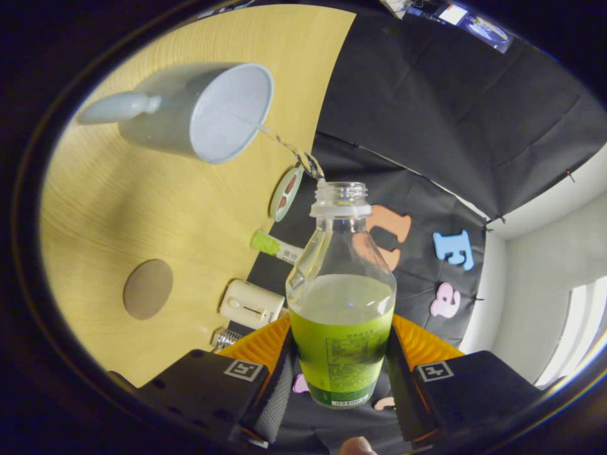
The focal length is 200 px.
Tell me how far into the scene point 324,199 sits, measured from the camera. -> roughly 10.7 cm
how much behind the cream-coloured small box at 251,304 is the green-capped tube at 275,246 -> roughly 9.0 cm
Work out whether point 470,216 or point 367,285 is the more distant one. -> point 470,216
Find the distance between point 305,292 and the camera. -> roughly 9.9 cm
